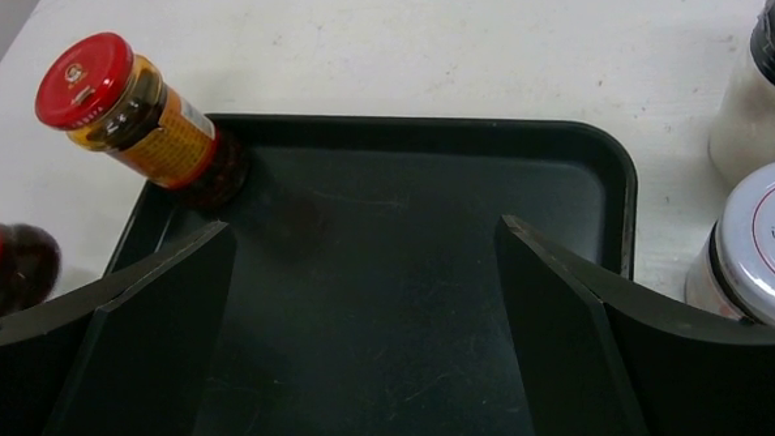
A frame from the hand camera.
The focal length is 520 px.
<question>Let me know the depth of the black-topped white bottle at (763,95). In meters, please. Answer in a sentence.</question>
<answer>The distance between the lens and the black-topped white bottle at (763,95) is 0.209 m.</answer>
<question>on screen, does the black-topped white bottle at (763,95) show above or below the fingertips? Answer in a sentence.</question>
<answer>The black-topped white bottle at (763,95) appears above the fingertips in the image.</answer>
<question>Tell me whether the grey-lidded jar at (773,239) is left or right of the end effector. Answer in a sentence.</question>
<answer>Relative to the end effector, the grey-lidded jar at (773,239) falls on the right.</answer>
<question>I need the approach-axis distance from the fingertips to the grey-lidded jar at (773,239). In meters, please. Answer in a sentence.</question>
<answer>Only counting the approach direction, the grey-lidded jar at (773,239) is forward of the fingertip plane by 0.007 m.</answer>
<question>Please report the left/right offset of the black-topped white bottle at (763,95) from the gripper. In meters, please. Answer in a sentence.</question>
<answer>The TCP must translate sideways to align with the black-topped white bottle at (763,95), by 0.163 m to the right.</answer>
